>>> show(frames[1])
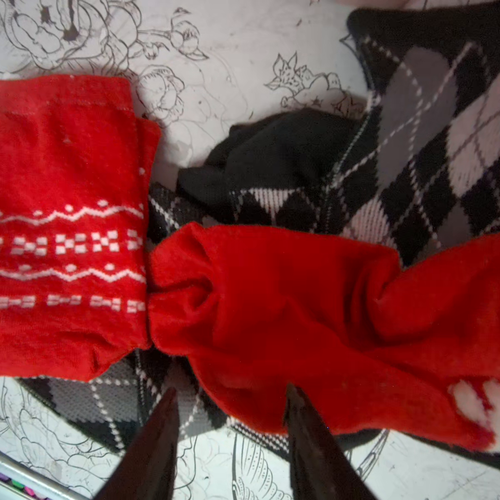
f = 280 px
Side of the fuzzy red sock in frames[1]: left.
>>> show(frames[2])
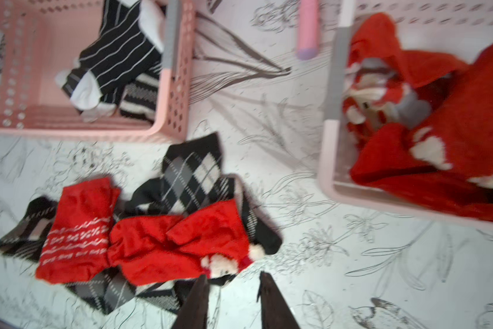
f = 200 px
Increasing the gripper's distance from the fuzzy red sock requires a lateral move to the right.
